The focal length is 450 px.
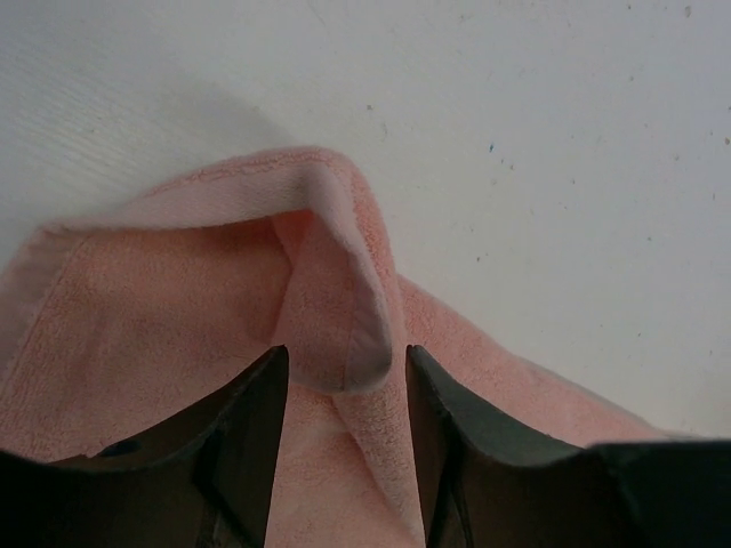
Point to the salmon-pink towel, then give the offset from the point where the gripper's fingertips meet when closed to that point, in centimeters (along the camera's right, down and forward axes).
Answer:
(171, 298), offset (-7.0, -1.6, 2.3)

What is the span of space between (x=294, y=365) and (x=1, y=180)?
12.2cm

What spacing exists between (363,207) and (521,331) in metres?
0.15

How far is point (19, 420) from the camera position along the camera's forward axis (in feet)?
0.50

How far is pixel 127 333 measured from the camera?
6.49 inches

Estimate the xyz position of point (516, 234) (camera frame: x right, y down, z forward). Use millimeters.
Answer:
(85, -26, 264)

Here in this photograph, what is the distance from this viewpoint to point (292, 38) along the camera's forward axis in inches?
7.75

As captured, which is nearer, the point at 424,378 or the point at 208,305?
the point at 424,378

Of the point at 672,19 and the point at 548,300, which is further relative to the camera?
the point at 672,19

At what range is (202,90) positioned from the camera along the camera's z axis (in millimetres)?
182

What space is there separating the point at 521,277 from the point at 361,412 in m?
0.14

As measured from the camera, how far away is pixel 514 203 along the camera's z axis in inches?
10.27

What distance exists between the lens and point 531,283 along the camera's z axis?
272mm

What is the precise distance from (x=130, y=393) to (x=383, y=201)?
0.14 meters

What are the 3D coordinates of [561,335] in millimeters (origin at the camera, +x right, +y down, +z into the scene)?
(122, 37, 286)

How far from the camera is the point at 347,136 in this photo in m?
0.21

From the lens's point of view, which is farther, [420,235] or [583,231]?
[583,231]

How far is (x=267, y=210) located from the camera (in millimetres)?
159
